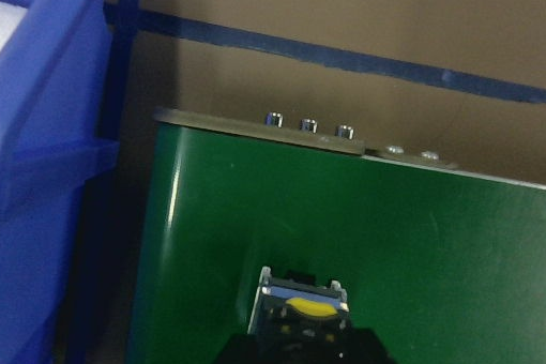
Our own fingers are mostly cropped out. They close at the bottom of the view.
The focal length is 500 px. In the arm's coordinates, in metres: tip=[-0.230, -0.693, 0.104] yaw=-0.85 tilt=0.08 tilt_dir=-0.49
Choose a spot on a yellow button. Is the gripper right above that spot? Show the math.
Yellow button: at (315, 308)
Spot straight below the gripper: (269, 273)
Gap right in the image: about 0.005 m
Gap up in the image: about 0.018 m (measured in the arm's xy plane; from this camera angle, the point appears below the landing spot)
Image right, in the arm's axes = (cos(yaw), sin(yaw)) = (cos(-0.85), sin(-0.85)) = (0.660, -0.751)
Image up, in the arm's axes = (-sin(yaw), cos(yaw)) = (0.751, 0.660)
Move = gap right * image right + gap up * image up = 0.005 * (0.660, -0.751) + 0.018 * (0.751, 0.660) = (0.017, 0.008) m
New position = tip + move = (-0.230, -0.693) + (0.017, 0.008) = (-0.213, -0.685) m
Length of the move = sqrt(0.017^2 + 0.008^2) = 0.019 m
Lined up (within 0.02 m)? 0.019 < 0.02, so yes
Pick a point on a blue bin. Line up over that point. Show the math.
Blue bin: at (25, 150)
Spot straight below the gripper: (269, 273)
Gap right in the image: about -0.082 m
Gap up in the image: about 0.070 m
Image right, in the arm's axes = (cos(yaw), sin(yaw)) = (cos(-0.85), sin(-0.85)) = (0.660, -0.751)
Image up, in the arm's axes = (-sin(yaw), cos(yaw)) = (0.751, 0.660)
Move = gap right * image right + gap up * image up = -0.082 * (0.660, -0.751) + 0.070 * (0.751, 0.660) = (-0.002, 0.108) m
New position = tip + move = (-0.230, -0.693) + (-0.002, 0.108) = (-0.232, -0.585) m
Length of the move = sqrt((-0.002)^2 + 0.108^2) = 0.108 m
Lined up to begin with (within 0.02 m)? 0.108 >= 0.02, so no
